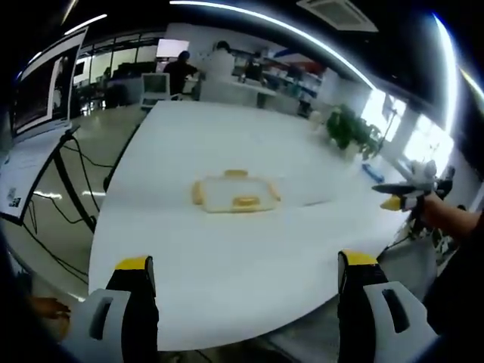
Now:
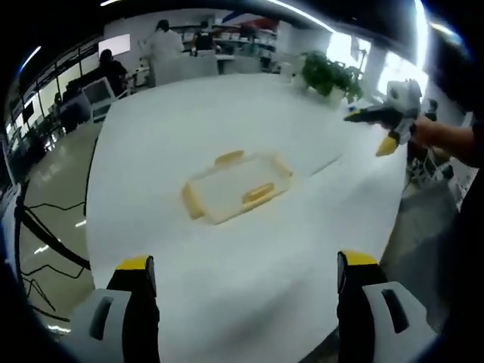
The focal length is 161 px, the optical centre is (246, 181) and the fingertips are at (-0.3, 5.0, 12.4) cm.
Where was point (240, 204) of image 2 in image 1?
[230, 205]
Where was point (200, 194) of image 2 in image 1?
[205, 190]
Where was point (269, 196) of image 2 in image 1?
[255, 208]
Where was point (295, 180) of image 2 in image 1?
[281, 205]
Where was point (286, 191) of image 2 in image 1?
[271, 210]
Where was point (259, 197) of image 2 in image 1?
[246, 205]
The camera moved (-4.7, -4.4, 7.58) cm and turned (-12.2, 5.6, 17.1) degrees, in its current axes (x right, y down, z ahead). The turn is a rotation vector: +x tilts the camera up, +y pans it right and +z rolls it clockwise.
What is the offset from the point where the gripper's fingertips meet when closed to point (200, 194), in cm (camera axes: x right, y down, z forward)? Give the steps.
In image 1: (205, 190)
Lens distortion: small
Without the rotation = (205, 190) rotated by (12.2, -5.6, -17.1) degrees = (187, 170)
Shift in y = 170 − 194 = -24 px
Pixels from centre = 170 − 181 = -11 px
Depth = (focal length × move down − pixels from centre × move ahead) ÷ shift = (161 × (-4.4) − (-11) × 7.58) ÷ (-24) = (-708.4 − (-83.38)) ÷ (-24) = -625.02 ÷ (-24) = 26.0 cm
Right of the camera ≈ -7.7 cm
Down from the camera ≈ 2.1 cm
Offset = (right, down, depth) − fingertips = (-7.7, 2.1, 26.0) − (-0.3, 5.0, 12.4) = (-7.4, -2.9, 13.6) cm
Between the fingers? no
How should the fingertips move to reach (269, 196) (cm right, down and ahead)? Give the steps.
In image 1: (255, 208)
Lens distortion: small
Without the rotation = (255, 208) rotated by (12.2, -5.6, -17.1) degrees = (242, 172)
Shift in x = 242 − 269 = -27 px
Pixels from centre = 242 − 246 = -4 px
Depth = (focal length × move right − pixels from centre × move ahead) ÷ shift = (161 × (-4.7) − (-4) × 7.58) ÷ (-27) = (-756.7 − (-30.32)) ÷ (-27) = -726.38 ÷ (-27) = 26.9 cm
Right of the camera = (x − centre x) × depth ÷ focal length = (269 − 246) × 26.9 ÷ 161 = 3.8 cm
Down from the camera = (y − centre y) × depth ÷ focal length = (196 − 181) × 26.9 ÷ 161 = 2.5 cm
Offset = (right, down, depth) − fingertips = (3.8, 2.5, 26.9) − (-0.3, 5.0, 12.4) = (4.1, -2.5, 14.5) cm
Between the fingers? no
